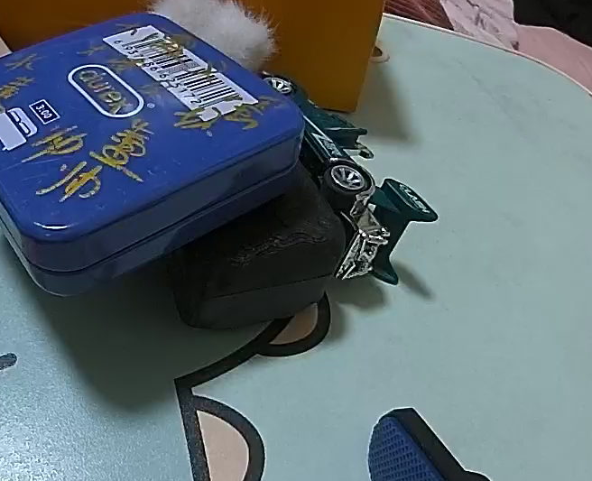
Estimate the real-world distance between the spot at pixel (281,420) and the spot at pixel (378,146). No need to be exact. 107 mm
In three-dimensional space, how far apart are the spot at pixel (28,84) and the spot at pixel (81,385)? No need to be exact. 67 mm
what depth is the spot at pixel (28,84) at
No need to be exact. 105 mm
